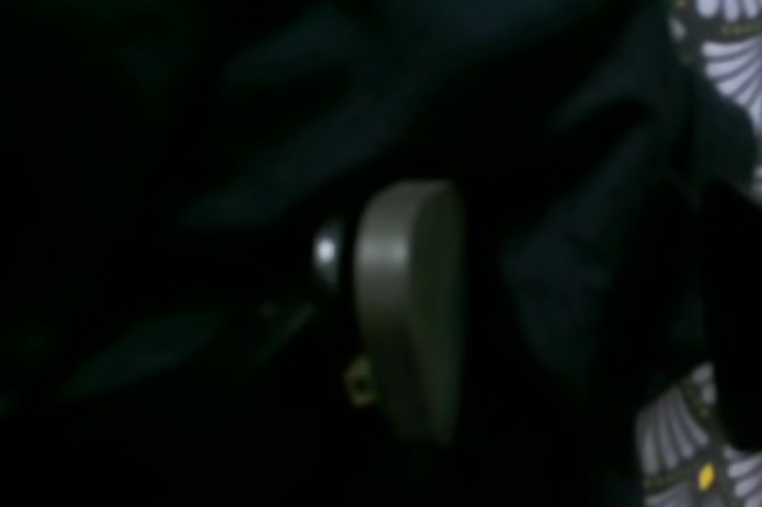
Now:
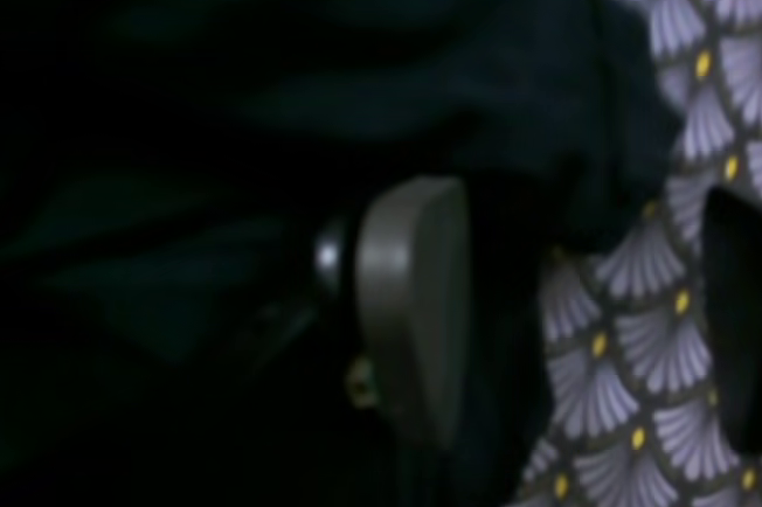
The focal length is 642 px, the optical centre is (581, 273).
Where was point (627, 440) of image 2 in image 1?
out of view
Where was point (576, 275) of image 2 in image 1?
[681, 394]
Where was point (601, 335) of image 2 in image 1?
[708, 465]
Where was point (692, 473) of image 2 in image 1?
out of view
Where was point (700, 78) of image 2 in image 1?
out of view
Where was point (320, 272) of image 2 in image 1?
on the gripper
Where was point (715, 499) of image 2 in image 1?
out of view
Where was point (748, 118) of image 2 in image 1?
out of view
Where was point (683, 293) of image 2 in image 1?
out of view
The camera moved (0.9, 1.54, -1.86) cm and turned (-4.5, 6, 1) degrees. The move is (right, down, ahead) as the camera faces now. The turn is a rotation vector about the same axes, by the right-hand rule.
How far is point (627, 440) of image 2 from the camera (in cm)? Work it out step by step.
In image 1: out of view, so can't triangulate
Estimated depth ≈ 17.8 cm
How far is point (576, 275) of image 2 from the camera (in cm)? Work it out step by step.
In image 1: (681, 394)
Lens distortion: small
Corrected for the turn = (681, 394) rotated by (4.5, -6, -1) degrees = (614, 340)
Disparity in y = 340 - 275 = 65 px
Pixels from centre = 340 - 273 = 67 px
Depth = (focal length * move down - pixels from centre * move ahead) / disparity = (642 * 1.54 - 67 * (-1.86)) / 65 = (988.68 - (-124.62)) / 65 = 1113.3 / 65 = 17.1 cm
